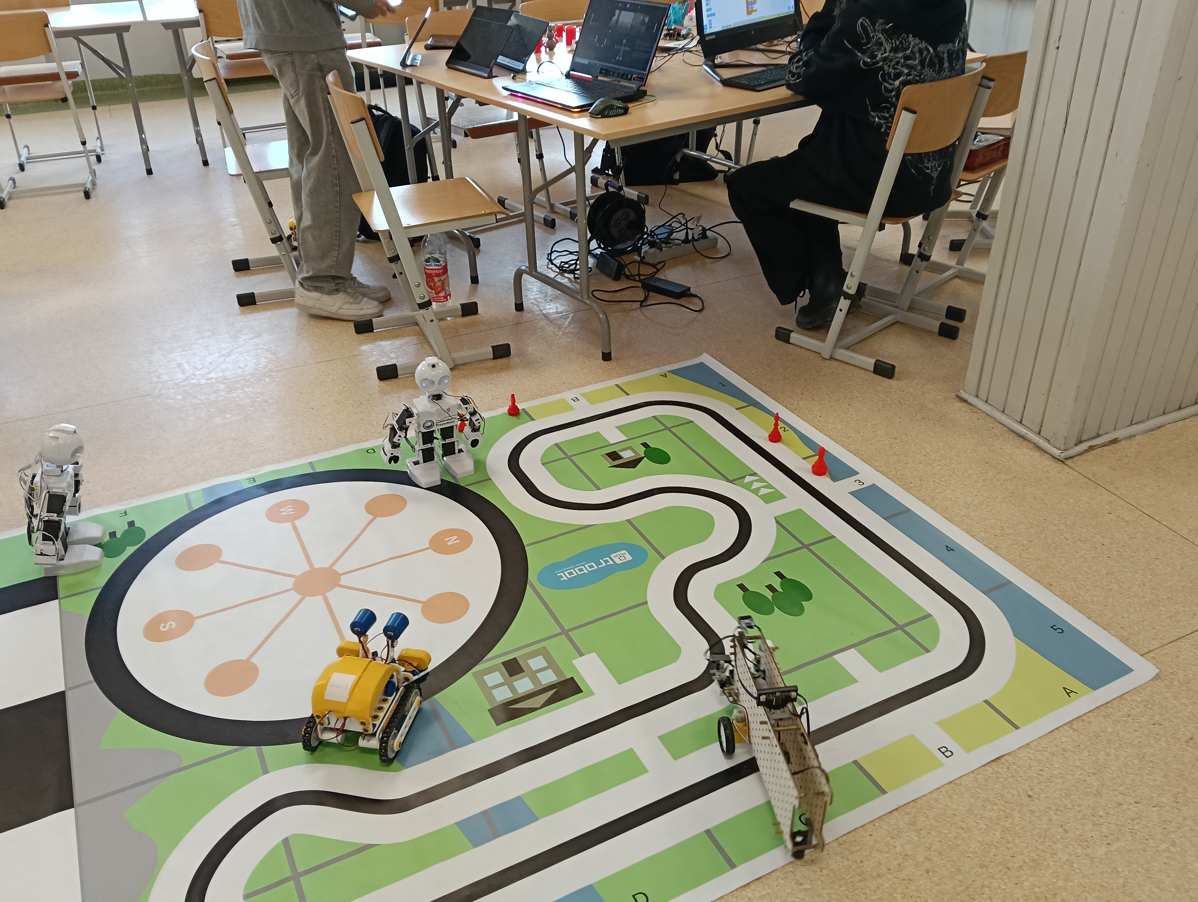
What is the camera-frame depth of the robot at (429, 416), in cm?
230.4
